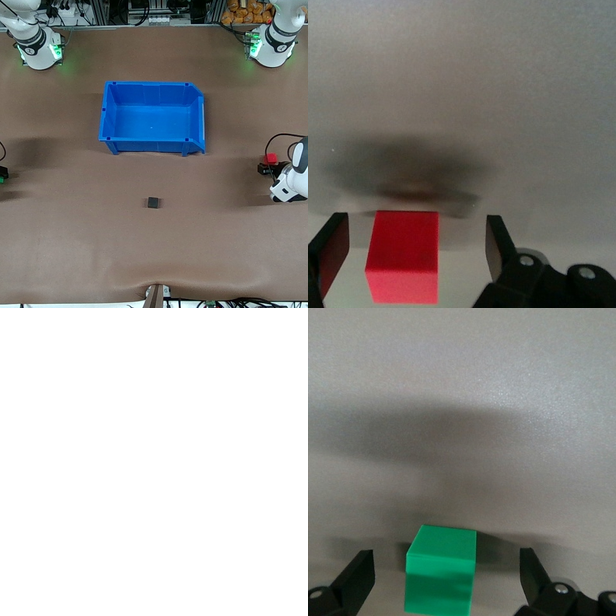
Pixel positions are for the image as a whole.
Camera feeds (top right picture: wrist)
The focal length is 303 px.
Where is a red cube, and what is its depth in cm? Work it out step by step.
Pixel: (403, 255)
Edge pixels: (367, 257), (438, 258)
Size in pixels = √((438 - 367)² + (258 - 257)²) = 71 px
Real size ≈ 3.3 cm
Depth = focal length × real size / size in pixels = 303 × 3.3 / 71 = 14.1 cm
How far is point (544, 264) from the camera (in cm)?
11.0
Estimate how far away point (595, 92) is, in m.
0.11
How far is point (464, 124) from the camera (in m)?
0.12
